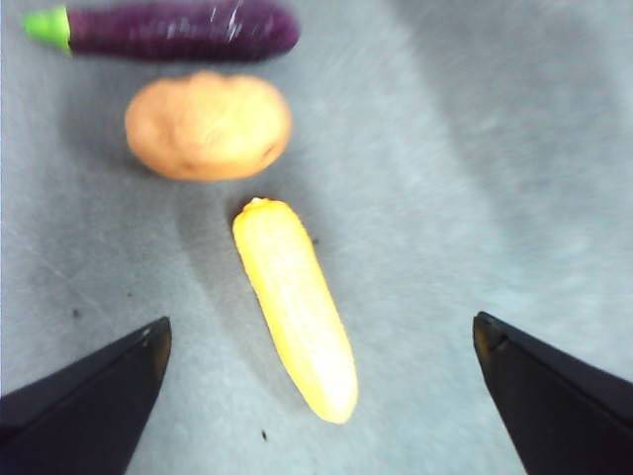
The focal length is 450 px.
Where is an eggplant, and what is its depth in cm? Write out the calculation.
Position in the image: (210, 30)
Edges: (25, 30), (299, 30)
Apparent size = 299 − 25 = 274 px
Real size ≈ 17.3 cm
Depth = focal length × real size ÷ apparent size = 450 × 17.3 ÷ 274 = 28.4 cm
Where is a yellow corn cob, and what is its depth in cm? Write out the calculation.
Position in the image: (275, 249)
Edges: (256, 198), (341, 423)
Apparent size = √((341 − 256)² + (423 − 198)²) = 241 px
Real size ≈ 13.8 cm
Depth = focal length × real size ÷ apparent size = 450 × 13.8 ÷ 241 = 25.8 cm
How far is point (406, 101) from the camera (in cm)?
36.3
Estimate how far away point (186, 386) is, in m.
0.255
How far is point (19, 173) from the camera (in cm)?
25.9
